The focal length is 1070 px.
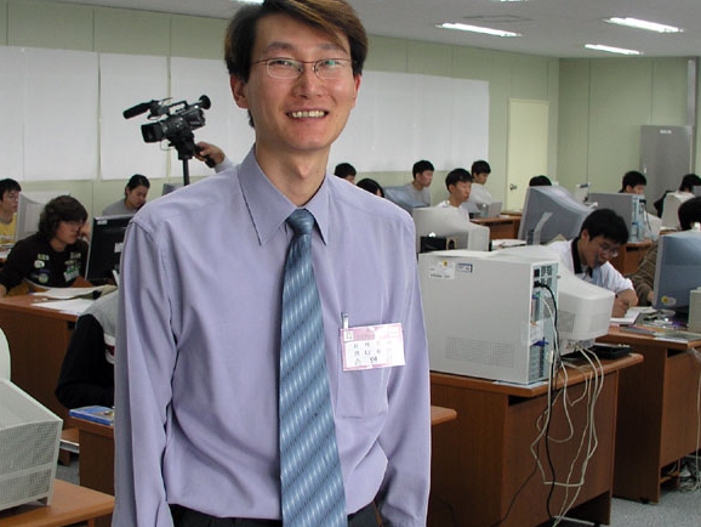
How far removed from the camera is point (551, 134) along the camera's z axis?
1599 cm

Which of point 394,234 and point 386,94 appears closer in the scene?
point 394,234

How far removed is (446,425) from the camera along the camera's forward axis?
4.00 meters

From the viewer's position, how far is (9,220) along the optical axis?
8409 millimetres

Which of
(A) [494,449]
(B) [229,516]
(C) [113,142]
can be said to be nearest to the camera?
(B) [229,516]

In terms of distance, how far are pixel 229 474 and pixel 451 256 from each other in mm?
2446

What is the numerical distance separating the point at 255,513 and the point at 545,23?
982 cm

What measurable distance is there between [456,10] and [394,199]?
1885mm

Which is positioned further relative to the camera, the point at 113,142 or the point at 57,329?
the point at 113,142

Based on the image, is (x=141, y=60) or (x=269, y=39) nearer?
(x=269, y=39)

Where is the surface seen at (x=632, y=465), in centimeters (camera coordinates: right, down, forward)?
(128, 92, 489)

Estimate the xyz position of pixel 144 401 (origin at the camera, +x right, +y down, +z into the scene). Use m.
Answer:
(-0.28, 0.19, 1.46)

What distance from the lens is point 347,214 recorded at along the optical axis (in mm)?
1635

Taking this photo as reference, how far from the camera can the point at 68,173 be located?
938 centimetres

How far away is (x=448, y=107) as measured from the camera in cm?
1358

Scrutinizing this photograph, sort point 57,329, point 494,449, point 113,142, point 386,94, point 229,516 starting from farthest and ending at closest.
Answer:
point 386,94
point 113,142
point 57,329
point 494,449
point 229,516

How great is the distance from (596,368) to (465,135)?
1000 centimetres

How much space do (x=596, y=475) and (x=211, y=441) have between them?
10.5 feet

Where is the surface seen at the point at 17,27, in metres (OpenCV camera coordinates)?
(-2.79, -1.98, 8.92)

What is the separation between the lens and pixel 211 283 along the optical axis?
58.7 inches

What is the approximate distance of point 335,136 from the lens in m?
1.57

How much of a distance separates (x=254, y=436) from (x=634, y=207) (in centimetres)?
764

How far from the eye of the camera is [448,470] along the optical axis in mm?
3996
